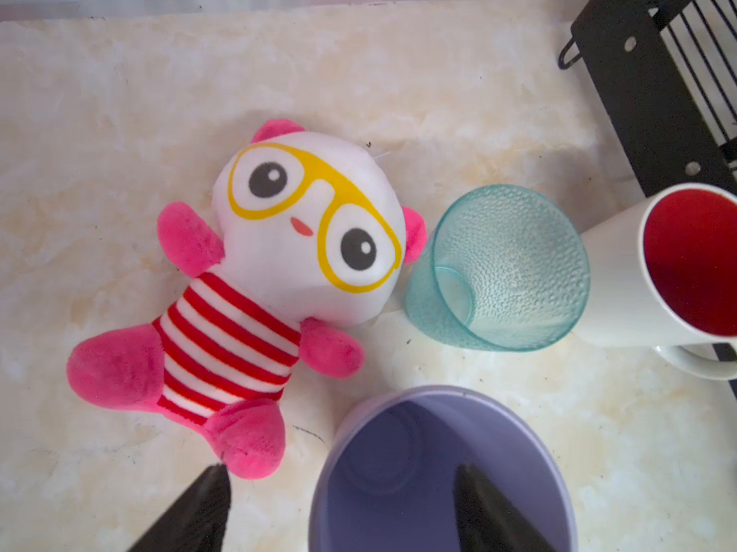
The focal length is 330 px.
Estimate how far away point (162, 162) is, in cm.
26.0
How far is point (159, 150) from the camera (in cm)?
26.1
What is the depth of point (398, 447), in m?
0.23
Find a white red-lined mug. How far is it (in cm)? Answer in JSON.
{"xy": [703, 268], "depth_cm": 21.5}
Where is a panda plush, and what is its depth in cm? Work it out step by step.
Position in the image: (270, 258)
Edges: (176, 422), (354, 145)
Size in pixels = √((354 - 176)² + (422 - 145)²) = 329 px
Real size ≈ 17.6 cm
Distance from the camera = focal length · real size / size in pixels = 330 · 17.6 / 329 = 17.7 cm
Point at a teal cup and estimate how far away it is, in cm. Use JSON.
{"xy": [502, 268], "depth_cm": 21.6}
